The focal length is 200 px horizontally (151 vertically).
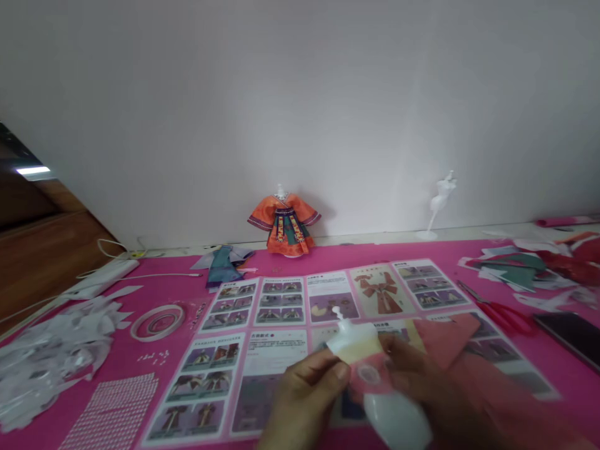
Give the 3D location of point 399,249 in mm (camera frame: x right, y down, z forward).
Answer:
(295, 96, 553)

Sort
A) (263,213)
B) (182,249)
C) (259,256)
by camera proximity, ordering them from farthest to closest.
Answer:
1. (182,249)
2. (259,256)
3. (263,213)

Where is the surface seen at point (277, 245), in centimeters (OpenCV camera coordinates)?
(-6.0, 7.4, 53.9)

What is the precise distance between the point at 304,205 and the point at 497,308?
472 millimetres

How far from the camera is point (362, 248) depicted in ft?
1.885

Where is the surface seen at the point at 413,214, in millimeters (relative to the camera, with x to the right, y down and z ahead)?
(356, -42, 583)

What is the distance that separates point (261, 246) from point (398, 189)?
0.466 m

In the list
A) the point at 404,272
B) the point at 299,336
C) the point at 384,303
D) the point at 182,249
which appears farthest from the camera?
the point at 182,249

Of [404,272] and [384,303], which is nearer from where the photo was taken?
[384,303]

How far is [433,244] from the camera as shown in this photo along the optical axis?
0.550 metres

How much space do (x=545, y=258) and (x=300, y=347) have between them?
571 millimetres

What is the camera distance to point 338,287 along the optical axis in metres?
0.422

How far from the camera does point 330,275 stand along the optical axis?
1.508ft

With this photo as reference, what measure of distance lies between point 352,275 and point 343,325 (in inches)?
9.89

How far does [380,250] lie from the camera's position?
554 mm

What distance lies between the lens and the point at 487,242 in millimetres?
523

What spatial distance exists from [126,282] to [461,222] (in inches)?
40.11

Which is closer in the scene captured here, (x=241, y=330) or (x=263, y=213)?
(x=241, y=330)

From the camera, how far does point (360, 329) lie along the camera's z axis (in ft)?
0.640

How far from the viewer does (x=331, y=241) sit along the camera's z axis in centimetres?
63.5

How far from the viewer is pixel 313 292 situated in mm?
421

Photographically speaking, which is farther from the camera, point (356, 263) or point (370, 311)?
point (356, 263)

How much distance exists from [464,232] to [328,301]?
0.556 metres
